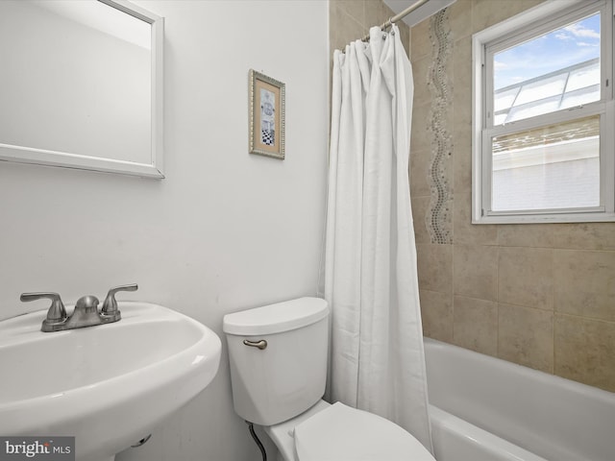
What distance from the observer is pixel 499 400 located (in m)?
1.44

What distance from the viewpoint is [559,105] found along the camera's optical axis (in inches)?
56.8

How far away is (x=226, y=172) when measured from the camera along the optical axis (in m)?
1.07

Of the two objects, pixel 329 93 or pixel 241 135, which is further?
pixel 329 93

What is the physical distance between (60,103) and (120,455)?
3.26ft

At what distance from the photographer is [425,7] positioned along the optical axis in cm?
178

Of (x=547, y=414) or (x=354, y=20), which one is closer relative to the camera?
(x=547, y=414)

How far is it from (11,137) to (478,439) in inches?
61.8

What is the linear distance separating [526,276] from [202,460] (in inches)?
64.6

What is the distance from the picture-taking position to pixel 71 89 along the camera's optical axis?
0.77 m

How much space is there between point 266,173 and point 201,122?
310mm

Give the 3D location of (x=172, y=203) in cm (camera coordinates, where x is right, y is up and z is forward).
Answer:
(-44, 9, 94)

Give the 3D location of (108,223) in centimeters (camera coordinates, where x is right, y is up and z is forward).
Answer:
(-57, 2, 82)

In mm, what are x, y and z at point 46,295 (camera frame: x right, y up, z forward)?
(-595, -148, 657)

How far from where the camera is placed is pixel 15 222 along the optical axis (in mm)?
701

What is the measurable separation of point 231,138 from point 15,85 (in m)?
0.57

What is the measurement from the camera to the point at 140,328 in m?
0.74

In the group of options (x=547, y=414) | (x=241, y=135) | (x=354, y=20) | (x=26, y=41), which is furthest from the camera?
(x=354, y=20)

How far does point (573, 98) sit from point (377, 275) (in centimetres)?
132

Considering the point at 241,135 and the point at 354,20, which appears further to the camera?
the point at 354,20

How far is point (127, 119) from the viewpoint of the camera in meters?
0.84

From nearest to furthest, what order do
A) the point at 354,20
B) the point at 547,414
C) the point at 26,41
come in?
the point at 26,41 < the point at 547,414 < the point at 354,20

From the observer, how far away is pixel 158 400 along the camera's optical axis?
1.54ft
